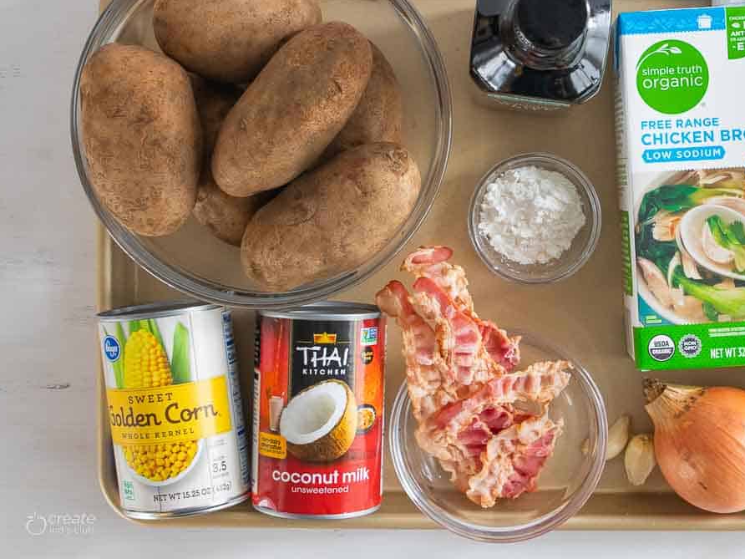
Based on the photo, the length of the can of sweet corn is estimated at 11cm.
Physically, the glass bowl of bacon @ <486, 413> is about 17cm in length.
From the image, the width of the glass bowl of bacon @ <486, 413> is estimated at 12cm.
